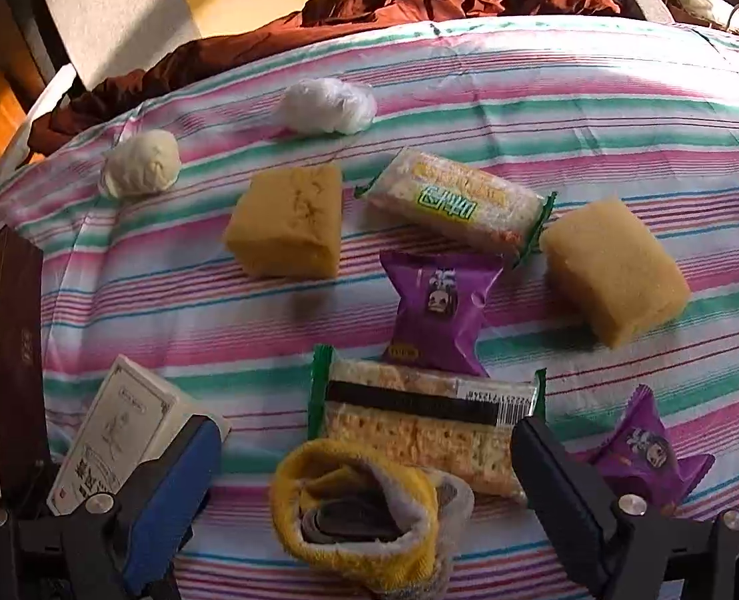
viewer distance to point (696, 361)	0.166 meters
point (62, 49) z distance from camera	0.699 meters
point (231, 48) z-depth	0.373 meters
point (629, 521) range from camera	0.062 meters
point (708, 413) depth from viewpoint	0.152 meters
